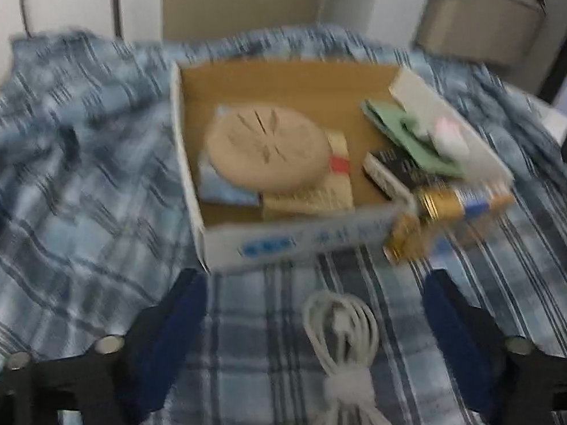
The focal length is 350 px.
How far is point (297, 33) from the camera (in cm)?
38.2
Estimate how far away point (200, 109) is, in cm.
29.6
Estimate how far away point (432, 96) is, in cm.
33.1
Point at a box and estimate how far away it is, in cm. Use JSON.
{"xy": [233, 237], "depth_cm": 17.0}
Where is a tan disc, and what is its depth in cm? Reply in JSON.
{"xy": [262, 148], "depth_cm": 21.5}
